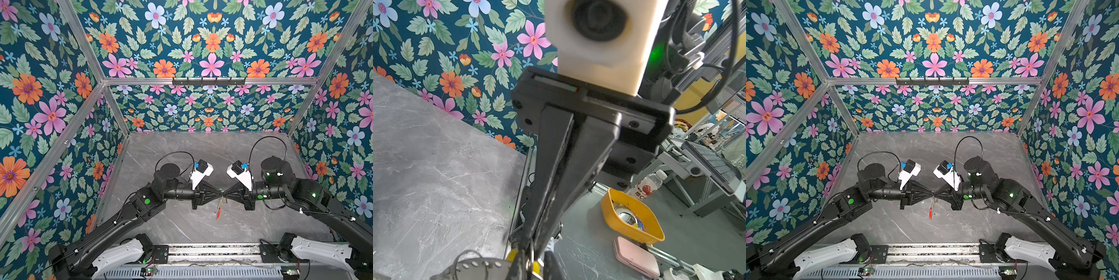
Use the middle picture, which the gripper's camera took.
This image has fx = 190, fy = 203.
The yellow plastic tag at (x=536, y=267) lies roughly 1.5 cm from the fingertips.
